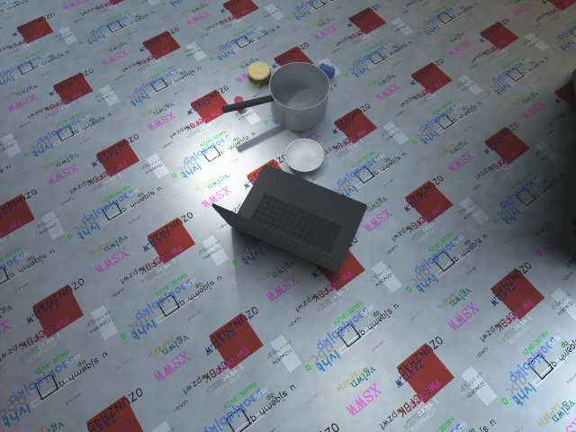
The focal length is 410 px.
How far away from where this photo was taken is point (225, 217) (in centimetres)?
111.3

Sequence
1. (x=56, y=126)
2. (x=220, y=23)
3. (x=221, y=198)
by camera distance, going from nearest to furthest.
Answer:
(x=221, y=198) < (x=56, y=126) < (x=220, y=23)

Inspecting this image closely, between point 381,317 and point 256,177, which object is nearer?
point 381,317

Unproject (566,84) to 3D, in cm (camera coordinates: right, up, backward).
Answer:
(101.2, 47.9, -148.1)

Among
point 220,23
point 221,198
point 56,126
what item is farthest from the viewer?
point 220,23

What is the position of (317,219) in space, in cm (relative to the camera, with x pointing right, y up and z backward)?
(8.9, -1.0, -124.7)

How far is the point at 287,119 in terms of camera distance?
135.1cm

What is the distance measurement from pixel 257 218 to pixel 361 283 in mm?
364

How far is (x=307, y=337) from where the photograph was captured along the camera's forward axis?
1.12m

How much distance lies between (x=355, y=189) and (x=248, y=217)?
350 mm

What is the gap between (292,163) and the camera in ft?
4.38

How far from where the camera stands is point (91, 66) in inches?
59.70

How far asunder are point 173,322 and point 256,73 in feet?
2.93

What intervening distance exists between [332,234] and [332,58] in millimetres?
715

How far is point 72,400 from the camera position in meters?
1.05

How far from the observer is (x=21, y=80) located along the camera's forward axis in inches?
58.58

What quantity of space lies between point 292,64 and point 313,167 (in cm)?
36.6

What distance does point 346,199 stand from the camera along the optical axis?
4.184 feet

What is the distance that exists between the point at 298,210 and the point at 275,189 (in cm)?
10.1

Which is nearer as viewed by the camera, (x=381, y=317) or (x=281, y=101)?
(x=381, y=317)

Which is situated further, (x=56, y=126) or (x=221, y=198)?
(x=56, y=126)

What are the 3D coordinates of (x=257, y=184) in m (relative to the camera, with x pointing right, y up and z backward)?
(-0.096, 0.102, -1.298)

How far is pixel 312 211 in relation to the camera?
125.9 centimetres
